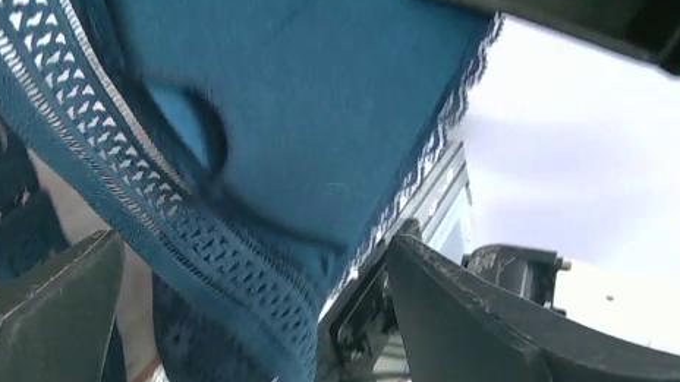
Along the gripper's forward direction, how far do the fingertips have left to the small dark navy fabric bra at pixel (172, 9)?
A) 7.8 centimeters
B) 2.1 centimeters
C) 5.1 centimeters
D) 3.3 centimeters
D)
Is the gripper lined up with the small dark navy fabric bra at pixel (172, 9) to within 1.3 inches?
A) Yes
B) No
B)
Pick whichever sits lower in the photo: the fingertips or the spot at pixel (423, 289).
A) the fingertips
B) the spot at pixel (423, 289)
B)
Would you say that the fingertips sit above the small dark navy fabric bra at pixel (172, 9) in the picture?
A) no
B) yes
A)
